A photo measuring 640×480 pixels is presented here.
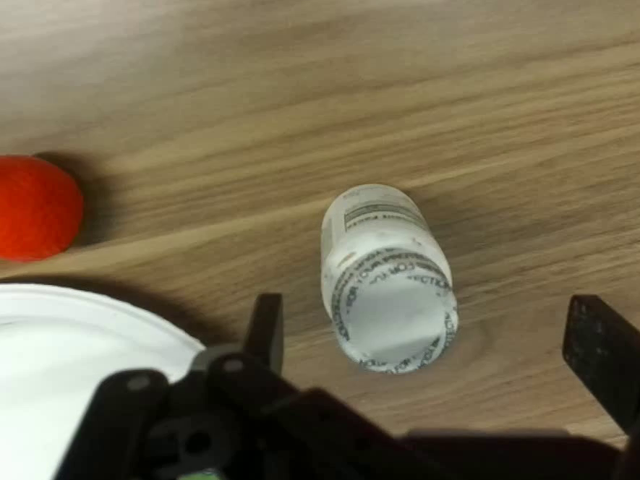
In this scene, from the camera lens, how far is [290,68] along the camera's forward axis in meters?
0.218

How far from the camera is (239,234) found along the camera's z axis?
0.803ft

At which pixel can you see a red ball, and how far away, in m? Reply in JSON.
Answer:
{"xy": [16, 208], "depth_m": 0.197}

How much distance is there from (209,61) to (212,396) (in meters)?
0.152

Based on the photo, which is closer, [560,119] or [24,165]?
[24,165]

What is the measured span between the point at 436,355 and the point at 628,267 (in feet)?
0.452

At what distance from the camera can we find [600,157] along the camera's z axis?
23.1 centimetres

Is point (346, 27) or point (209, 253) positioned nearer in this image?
point (346, 27)

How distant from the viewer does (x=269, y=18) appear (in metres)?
0.212

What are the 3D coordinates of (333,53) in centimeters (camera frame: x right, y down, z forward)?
(0.5, -7.6, 21.6)

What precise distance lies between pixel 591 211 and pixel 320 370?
0.151 meters

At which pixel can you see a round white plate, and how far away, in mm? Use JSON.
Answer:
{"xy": [42, 337], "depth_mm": 258}

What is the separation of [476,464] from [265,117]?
0.562 ft

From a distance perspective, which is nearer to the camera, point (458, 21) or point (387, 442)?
point (387, 442)

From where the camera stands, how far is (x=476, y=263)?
0.250 m

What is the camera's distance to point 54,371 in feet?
0.880

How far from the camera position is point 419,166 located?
233 mm

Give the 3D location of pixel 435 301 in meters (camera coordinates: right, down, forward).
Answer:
(0.036, 0.019, 0.163)

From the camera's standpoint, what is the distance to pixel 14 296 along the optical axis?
0.234m
